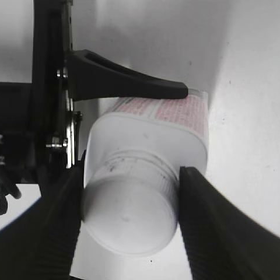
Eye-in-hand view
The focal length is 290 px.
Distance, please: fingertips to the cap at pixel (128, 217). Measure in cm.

1.7 centimetres.

